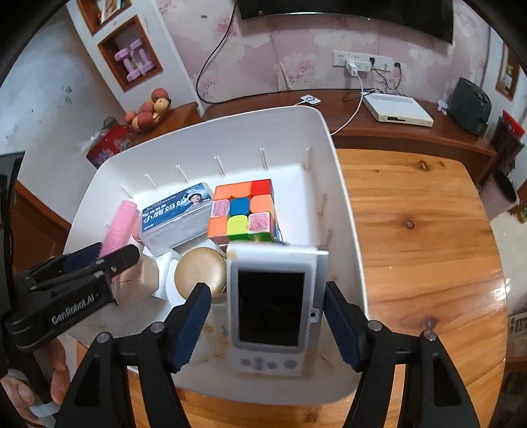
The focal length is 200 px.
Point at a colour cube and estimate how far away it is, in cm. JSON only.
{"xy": [242, 214], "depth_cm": 16.9}
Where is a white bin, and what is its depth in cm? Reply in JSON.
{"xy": [284, 145], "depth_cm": 22.4}
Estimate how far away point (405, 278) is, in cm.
16.9
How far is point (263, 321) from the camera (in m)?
0.101
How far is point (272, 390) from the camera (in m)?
0.094
